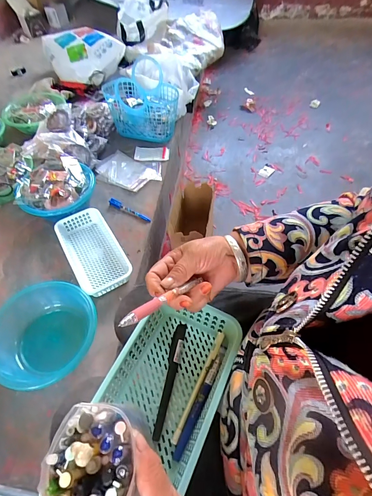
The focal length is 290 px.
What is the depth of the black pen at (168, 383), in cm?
37.8
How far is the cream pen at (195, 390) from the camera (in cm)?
37.1
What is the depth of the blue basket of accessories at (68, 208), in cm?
88.9
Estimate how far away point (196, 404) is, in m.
0.353
